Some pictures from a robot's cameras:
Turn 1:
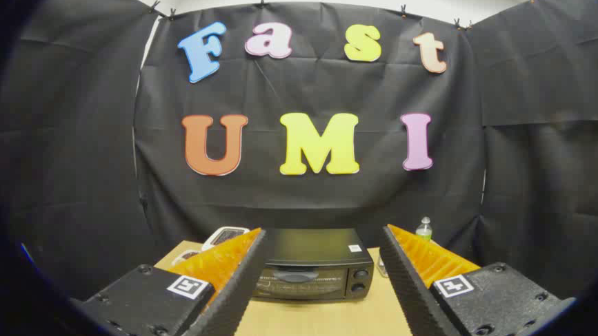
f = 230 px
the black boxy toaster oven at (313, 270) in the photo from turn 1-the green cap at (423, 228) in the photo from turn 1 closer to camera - the black boxy toaster oven
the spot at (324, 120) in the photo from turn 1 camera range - 963 mm
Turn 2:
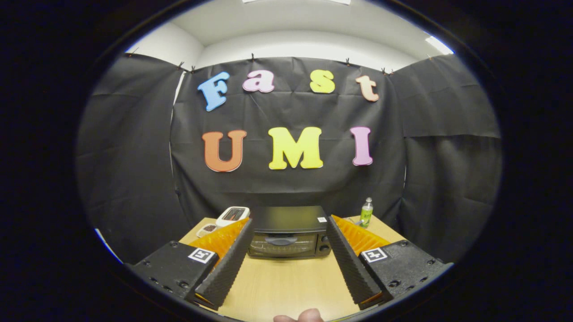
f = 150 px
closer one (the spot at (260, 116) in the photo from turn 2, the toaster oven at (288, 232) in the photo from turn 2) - the toaster oven at (288, 232) in the photo from turn 2
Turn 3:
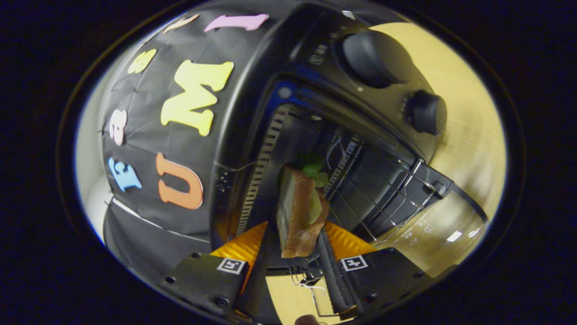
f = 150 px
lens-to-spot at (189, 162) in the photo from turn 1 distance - 933 mm
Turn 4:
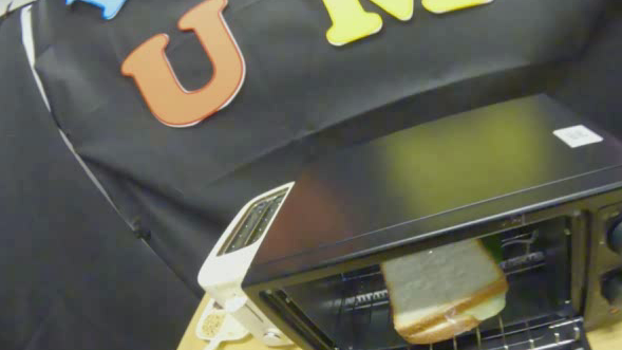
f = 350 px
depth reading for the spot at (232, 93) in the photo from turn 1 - 942 mm
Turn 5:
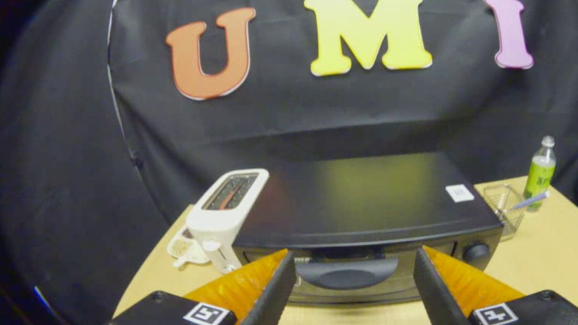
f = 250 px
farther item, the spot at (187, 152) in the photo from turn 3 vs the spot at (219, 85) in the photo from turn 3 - the spot at (187, 152) in the photo from turn 3
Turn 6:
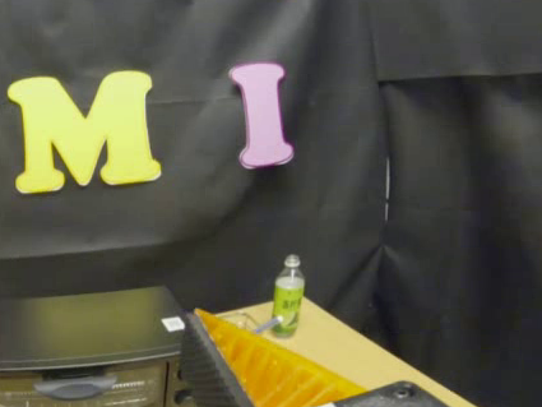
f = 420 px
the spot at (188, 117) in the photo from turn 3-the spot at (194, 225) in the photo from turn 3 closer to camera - the spot at (188, 117) in the photo from turn 3
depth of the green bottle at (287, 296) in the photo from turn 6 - 810 mm
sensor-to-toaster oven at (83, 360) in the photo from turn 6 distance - 451 mm
